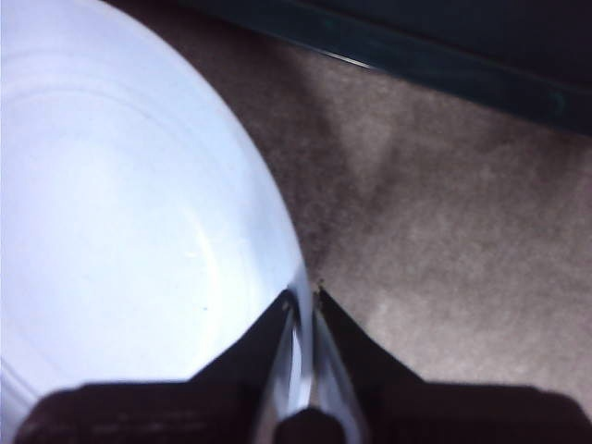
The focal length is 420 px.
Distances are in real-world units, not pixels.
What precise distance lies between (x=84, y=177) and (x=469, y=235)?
13.0 centimetres

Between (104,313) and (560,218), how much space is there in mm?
161

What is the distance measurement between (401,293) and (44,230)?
134 millimetres

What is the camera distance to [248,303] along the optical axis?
0.15 metres

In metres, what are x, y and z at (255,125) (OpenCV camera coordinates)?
(-0.015, -0.030, 0.130)

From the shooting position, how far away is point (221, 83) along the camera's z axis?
0.13m

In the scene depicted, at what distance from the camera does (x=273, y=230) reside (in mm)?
137

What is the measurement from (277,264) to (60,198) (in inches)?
3.34

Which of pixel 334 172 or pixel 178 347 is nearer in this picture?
pixel 334 172

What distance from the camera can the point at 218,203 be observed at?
141mm

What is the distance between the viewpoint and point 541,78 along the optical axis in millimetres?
104

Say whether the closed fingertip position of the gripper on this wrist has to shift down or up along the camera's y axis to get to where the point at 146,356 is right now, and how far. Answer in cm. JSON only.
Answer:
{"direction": "down", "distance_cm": 2.4}

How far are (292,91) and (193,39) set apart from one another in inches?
1.36

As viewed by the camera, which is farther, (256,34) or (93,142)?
(93,142)

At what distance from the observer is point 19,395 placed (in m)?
0.18

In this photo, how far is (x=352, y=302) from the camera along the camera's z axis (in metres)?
0.14

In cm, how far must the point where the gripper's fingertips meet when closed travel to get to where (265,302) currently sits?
2.6

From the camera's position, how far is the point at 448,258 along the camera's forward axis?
0.13m

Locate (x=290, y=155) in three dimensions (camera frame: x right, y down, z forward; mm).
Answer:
(-4, -20, 130)

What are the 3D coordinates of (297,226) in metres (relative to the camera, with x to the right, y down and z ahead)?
(-0.002, 0.002, 0.136)

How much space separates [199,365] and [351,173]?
95 millimetres

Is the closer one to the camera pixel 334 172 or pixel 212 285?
pixel 334 172

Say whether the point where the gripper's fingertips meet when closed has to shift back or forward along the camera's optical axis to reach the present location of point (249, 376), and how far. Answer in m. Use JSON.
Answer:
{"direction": "back", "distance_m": 0.042}

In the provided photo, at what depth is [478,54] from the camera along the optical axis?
0.348ft

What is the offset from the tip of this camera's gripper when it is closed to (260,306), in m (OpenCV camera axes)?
(-0.016, 0.001, 0.023)
